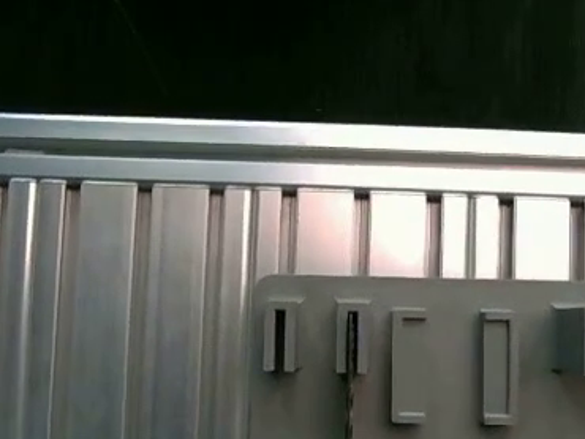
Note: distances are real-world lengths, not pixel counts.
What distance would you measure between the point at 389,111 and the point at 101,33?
564mm

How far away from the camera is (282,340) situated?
12.39 inches

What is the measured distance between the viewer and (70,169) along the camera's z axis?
358 mm

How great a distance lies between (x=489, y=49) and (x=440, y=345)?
99.8cm

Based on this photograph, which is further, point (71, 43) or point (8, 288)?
point (71, 43)

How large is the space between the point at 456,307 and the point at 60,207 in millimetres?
220

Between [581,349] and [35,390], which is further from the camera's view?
[35,390]

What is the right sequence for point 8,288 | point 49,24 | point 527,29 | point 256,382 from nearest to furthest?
point 256,382 → point 8,288 → point 527,29 → point 49,24

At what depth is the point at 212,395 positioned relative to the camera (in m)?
0.331

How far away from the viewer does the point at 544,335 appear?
31.7 cm

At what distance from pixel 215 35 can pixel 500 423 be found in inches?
42.04

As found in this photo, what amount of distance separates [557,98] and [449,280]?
0.973 m

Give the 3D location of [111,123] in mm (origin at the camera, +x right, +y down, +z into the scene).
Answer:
(-98, -51, 359)

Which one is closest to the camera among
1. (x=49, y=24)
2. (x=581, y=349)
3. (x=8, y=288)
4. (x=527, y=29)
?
(x=581, y=349)

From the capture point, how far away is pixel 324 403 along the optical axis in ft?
1.053

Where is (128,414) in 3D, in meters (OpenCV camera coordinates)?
(-0.087, 0.104, 0.333)

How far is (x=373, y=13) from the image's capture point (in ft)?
4.006

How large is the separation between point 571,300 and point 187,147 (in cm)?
22.4

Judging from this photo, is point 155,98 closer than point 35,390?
No

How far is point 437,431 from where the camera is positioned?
0.313 m

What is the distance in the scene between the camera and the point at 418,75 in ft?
3.915

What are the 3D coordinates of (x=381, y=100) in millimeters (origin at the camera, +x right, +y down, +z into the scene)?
(169, -222, 1191)

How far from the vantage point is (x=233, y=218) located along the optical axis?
346 mm
